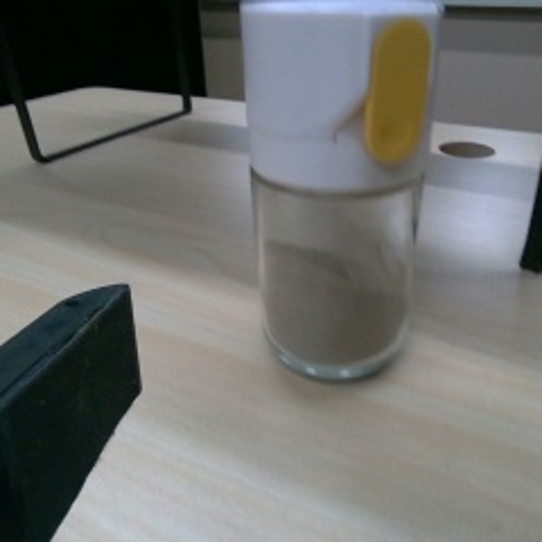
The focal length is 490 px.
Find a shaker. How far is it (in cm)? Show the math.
Pixel: (337, 193)
Edges: (251, 190), (421, 190)
Span in pixels = 421 - 251 = 170 px
Physical span ~ 6.2 cm
Distance = focal length * physical span / span in pixels = 490 * 6.2 / 170 = 17.9 cm
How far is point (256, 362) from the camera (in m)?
0.22
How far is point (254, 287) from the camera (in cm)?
26.9
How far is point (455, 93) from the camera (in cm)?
139.4
